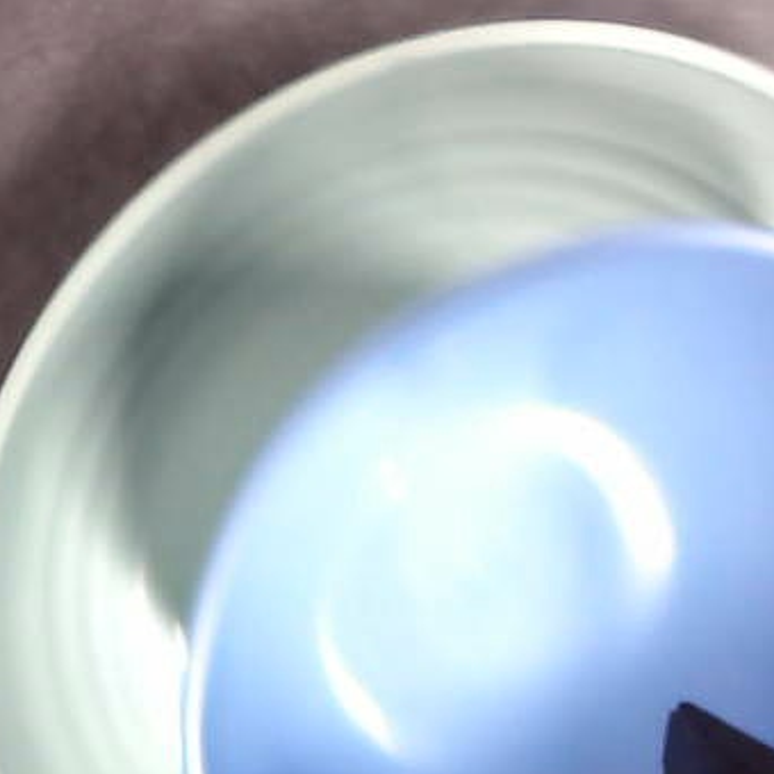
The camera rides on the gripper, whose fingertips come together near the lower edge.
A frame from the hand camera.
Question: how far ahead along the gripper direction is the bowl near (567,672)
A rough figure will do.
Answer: 79 millimeters or so.

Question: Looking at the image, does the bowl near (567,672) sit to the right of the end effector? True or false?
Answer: True.

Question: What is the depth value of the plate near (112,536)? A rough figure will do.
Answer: The camera is 184 millimeters from the plate near (112,536).

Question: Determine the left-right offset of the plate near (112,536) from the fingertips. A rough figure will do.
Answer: It's 32 millimeters left.

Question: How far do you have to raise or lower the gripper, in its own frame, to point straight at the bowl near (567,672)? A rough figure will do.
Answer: In the end effector's frame, the vertical correction needed to align with the bowl near (567,672) is 37 millimeters down.

